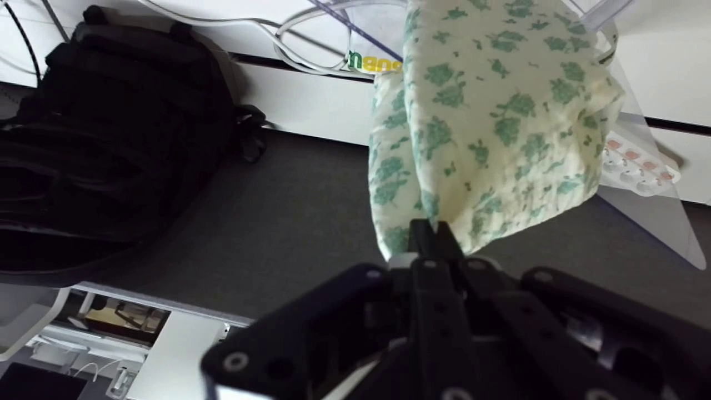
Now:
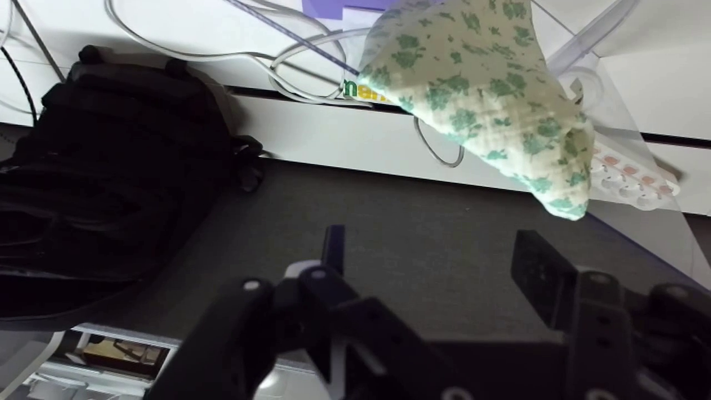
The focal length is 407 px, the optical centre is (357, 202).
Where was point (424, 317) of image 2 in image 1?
hidden
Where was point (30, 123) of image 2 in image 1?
[33, 83]
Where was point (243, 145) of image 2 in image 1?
[246, 115]
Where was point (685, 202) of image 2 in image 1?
[684, 189]
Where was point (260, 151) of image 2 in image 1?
[263, 121]
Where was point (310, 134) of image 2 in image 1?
[314, 106]
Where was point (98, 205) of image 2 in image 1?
[101, 166]
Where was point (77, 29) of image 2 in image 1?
out of view
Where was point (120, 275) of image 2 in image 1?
[121, 236]
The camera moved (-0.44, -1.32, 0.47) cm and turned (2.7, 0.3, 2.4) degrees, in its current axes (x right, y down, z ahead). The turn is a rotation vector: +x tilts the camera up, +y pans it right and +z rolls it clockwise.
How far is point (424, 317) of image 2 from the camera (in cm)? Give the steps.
Match in image 1: hidden, so can't triangulate
Estimated depth: about 68.3 cm
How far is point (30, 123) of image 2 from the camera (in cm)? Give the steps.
Match in image 1: (33, 83)
Lens distortion: small
Corrected for the turn = (33, 83) rotated by (-2.7, -0.3, -2.4) degrees = (29, 117)
Shift in y = 117 - 123 = -6 px, too small to triangulate
Estimated depth: about 91.6 cm
